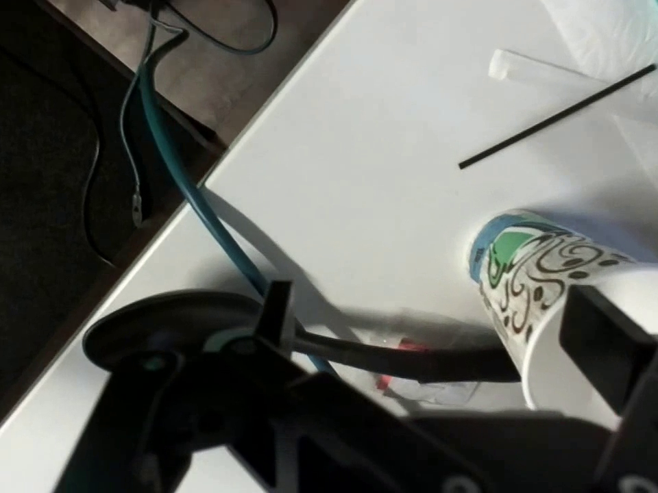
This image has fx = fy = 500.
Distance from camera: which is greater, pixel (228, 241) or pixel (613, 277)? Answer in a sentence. Pixel (228, 241), it's more distant.
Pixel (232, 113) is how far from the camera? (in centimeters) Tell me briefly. 113.2 cm or so.
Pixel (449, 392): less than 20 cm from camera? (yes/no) No.
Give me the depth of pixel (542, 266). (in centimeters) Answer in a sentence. It's about 23.6 cm away.
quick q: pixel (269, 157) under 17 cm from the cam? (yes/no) No.
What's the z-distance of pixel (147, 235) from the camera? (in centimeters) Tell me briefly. 119.3 cm from the camera.
